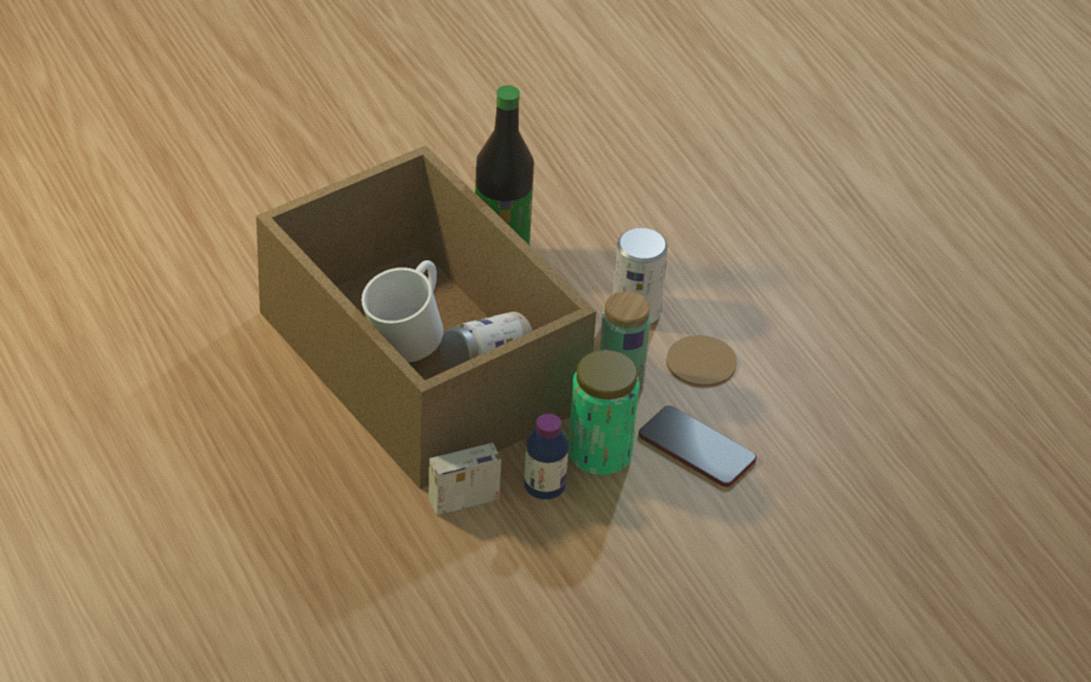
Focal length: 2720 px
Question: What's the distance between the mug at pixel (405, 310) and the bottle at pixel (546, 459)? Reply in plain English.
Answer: They're about 0.9 ft apart.

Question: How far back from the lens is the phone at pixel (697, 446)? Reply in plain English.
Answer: Depth: 11.3 ft.

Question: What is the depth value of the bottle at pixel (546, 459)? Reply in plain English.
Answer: Somewhere near 10.9 ft.

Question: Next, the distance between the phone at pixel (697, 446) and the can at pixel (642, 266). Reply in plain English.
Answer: ~0.8 ft

